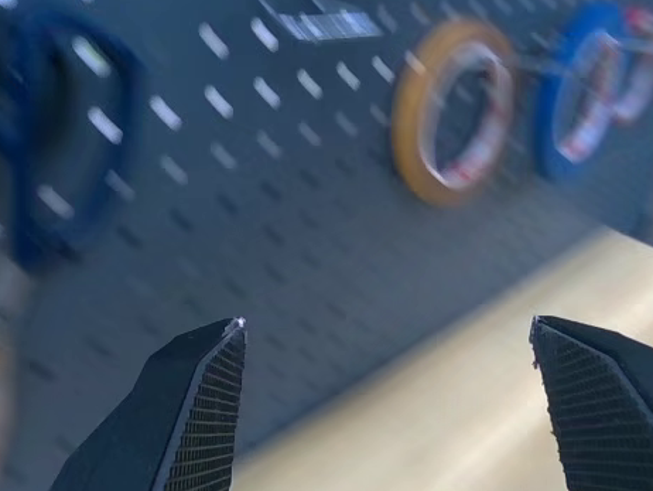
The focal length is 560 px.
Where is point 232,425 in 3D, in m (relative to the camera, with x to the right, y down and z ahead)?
(-0.016, 0.030, 0.093)

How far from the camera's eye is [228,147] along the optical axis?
0.751 feet

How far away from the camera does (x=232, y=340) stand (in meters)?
0.10

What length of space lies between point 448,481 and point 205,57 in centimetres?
28.1

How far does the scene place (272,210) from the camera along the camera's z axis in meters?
0.26

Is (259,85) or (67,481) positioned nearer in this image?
(67,481)

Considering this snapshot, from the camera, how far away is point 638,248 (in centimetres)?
58.2

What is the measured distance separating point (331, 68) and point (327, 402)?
0.731 ft

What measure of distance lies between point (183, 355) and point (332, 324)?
252 mm

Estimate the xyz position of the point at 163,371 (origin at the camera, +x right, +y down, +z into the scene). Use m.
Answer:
(-0.023, 0.018, 0.077)

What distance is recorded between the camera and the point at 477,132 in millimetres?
341

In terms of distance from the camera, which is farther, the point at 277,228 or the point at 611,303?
the point at 611,303

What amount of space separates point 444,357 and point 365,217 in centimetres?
18.1

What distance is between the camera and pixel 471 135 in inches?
13.33

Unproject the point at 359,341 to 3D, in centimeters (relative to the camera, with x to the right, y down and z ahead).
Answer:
(2.2, 6.4, 36.5)

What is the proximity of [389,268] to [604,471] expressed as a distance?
273mm

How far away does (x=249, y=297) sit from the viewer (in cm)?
27.2

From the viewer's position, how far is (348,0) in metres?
0.24

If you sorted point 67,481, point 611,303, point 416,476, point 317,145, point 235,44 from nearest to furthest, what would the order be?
1. point 67,481
2. point 235,44
3. point 317,145
4. point 416,476
5. point 611,303

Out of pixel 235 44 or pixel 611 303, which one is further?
pixel 611 303

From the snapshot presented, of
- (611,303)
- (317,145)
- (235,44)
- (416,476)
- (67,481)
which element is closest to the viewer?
(67,481)

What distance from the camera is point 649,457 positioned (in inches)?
2.55

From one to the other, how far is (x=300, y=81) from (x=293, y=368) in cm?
16.5
